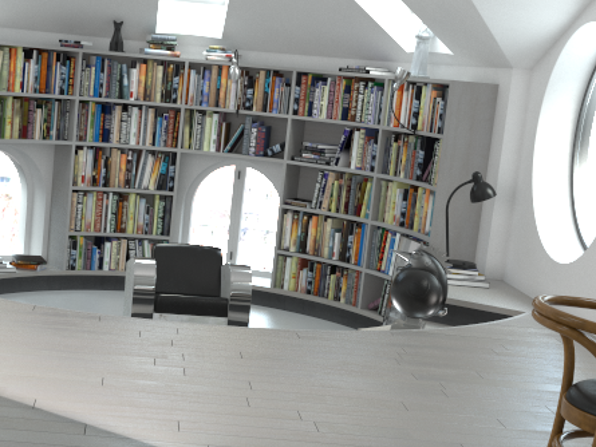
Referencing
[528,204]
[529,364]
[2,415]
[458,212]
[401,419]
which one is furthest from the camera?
[458,212]

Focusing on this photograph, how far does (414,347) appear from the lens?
19.9 feet

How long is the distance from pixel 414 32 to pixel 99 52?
8.46ft

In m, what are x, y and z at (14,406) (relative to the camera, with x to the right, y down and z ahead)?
(-1.04, 0.67, 4.27)

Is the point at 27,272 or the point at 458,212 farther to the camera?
the point at 27,272

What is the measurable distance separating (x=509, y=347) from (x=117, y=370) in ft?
7.60

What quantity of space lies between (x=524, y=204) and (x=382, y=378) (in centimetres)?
330

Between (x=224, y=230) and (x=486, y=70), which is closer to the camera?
(x=486, y=70)

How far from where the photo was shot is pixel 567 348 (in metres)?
3.61

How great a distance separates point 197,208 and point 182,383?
2928 centimetres

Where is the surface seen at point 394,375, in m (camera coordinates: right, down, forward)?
(0.43, 0.69, 5.44)

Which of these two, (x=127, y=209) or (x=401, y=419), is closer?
(x=401, y=419)

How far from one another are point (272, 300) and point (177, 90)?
1986mm

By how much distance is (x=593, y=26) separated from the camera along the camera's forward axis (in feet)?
24.9

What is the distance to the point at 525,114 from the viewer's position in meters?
8.50

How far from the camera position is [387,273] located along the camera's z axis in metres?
9.51

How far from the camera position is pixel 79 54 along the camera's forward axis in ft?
32.1

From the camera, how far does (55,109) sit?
387 inches

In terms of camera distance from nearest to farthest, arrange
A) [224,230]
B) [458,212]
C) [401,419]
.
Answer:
[401,419], [458,212], [224,230]

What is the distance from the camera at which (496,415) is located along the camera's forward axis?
495cm

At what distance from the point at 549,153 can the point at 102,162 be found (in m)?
3.82

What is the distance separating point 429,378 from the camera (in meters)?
5.46

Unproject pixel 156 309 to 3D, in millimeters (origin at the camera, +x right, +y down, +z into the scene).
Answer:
(-966, 589, 8038)
